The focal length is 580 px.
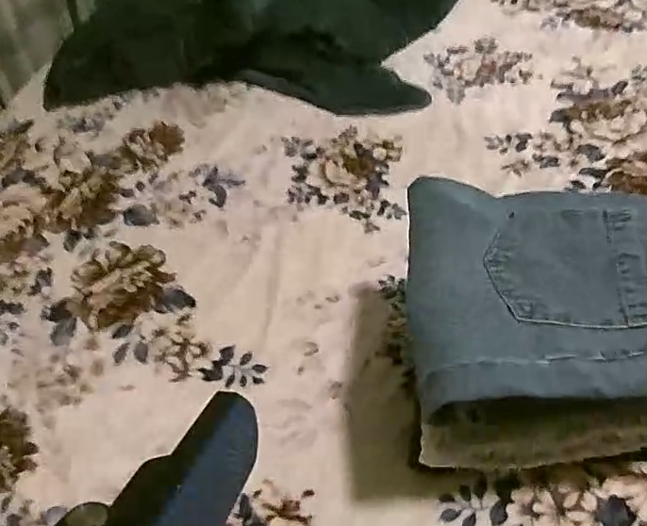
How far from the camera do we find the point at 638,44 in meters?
1.096

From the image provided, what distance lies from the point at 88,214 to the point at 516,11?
1053 millimetres

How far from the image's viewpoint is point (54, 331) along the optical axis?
0.805m

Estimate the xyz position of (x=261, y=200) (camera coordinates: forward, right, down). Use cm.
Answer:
(91.1, -9.9, -9.7)

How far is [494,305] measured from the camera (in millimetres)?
464

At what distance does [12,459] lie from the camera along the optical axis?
68.1 centimetres

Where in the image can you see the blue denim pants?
[578,299]

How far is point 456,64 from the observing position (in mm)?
1116

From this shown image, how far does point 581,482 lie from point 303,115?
77.7cm

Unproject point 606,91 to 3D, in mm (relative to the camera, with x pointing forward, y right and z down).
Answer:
(987, 538, -335)

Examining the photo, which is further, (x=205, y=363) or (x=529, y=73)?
(x=529, y=73)

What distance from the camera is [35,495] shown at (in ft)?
2.112

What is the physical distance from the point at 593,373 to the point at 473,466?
0.187 metres

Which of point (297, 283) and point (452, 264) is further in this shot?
point (297, 283)

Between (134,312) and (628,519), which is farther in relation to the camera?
(134,312)

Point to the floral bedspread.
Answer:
(125, 313)

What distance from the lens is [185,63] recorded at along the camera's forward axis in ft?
3.703

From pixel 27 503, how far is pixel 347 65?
916 millimetres

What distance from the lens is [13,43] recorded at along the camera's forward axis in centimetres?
143.0
